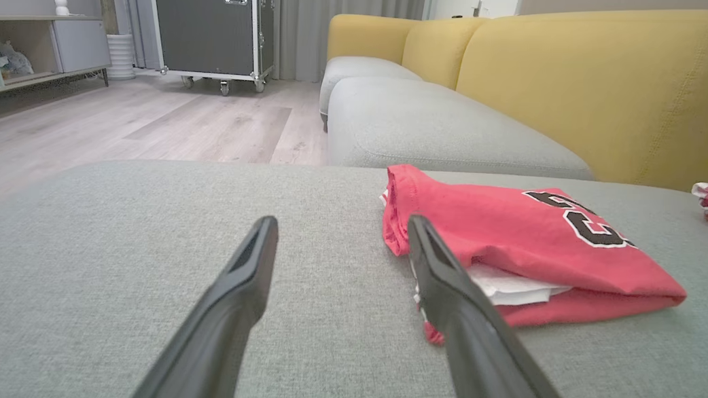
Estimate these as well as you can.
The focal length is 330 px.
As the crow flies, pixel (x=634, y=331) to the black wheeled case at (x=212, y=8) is two hundred seventy-one centimetres.
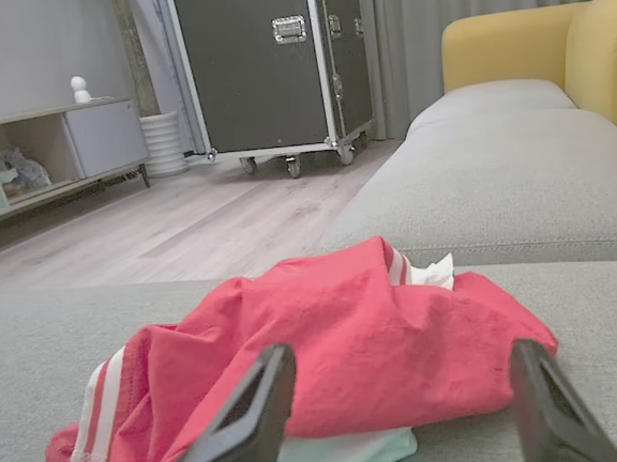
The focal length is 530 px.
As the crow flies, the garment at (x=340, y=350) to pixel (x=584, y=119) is one hundred twenty-three centimetres.
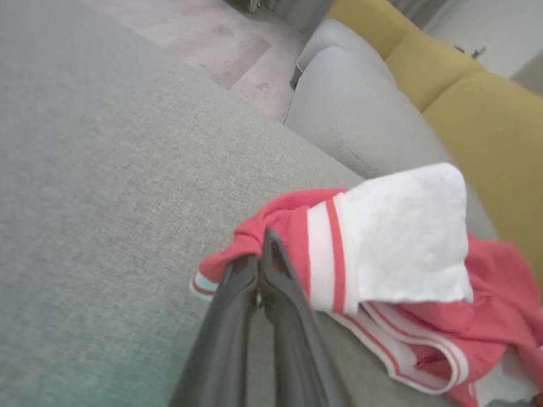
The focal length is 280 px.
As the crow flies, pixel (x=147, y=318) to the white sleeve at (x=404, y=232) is twelve centimetres.
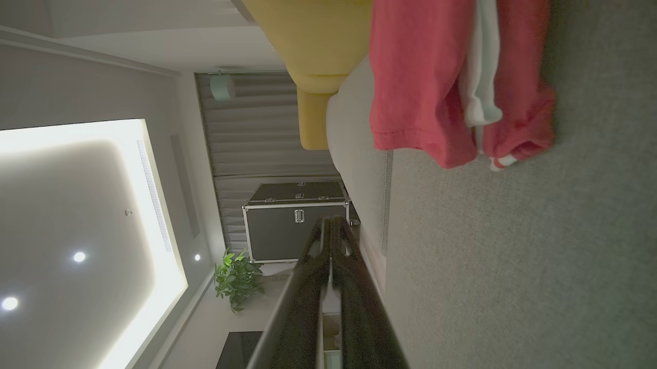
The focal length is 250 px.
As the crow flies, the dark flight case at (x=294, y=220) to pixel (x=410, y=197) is two hundred fifty-seven centimetres.
